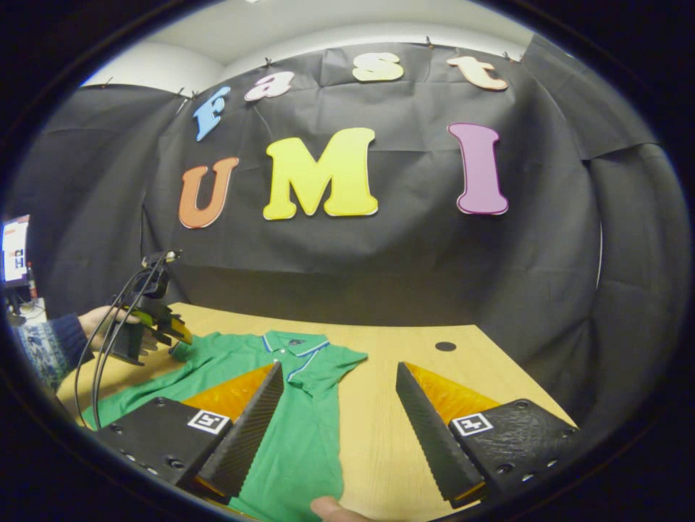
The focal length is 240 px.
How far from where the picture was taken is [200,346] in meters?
0.44

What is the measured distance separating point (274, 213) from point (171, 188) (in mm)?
617

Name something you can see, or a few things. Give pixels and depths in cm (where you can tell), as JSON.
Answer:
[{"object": "green polo shirt", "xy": [298, 406], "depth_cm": 30.6}, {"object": "patterned knit cuff", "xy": [48, 349]}, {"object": "black cloth wall", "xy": [385, 261], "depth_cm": 59.6}, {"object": "lit screen", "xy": [14, 251]}]

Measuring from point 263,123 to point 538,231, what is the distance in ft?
3.28

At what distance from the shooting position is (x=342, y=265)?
619 mm

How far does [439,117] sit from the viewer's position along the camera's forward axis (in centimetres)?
55.2

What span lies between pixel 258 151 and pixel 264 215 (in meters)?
0.28

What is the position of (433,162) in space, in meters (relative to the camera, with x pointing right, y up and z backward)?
(0.232, 0.302, -0.548)

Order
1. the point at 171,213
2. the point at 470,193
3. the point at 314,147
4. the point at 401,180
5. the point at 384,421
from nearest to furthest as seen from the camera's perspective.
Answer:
the point at 384,421 < the point at 470,193 < the point at 401,180 < the point at 314,147 < the point at 171,213

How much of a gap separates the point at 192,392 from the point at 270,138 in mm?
860

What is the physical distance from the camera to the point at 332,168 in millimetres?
623

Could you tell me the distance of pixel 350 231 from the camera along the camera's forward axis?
0.61 m

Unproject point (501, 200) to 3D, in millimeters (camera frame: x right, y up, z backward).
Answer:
(400, 181, -490)

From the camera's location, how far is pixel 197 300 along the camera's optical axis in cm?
74.9

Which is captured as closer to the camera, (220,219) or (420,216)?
(420,216)

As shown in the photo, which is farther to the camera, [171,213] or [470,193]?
[171,213]

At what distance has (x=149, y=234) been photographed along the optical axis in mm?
780

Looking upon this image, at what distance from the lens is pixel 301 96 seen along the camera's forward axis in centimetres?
66.5
